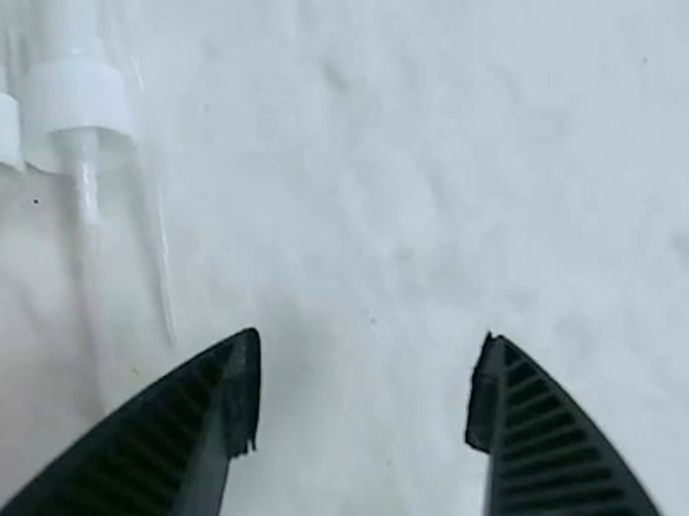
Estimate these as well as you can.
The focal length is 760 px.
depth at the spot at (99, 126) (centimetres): 16.8
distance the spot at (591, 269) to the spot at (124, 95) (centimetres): 11.7
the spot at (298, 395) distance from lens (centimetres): 17.5
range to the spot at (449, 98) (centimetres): 19.4
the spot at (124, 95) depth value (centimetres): 17.4
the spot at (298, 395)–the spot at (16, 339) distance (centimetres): 6.7
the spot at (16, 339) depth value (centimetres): 17.4
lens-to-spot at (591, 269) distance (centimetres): 18.5
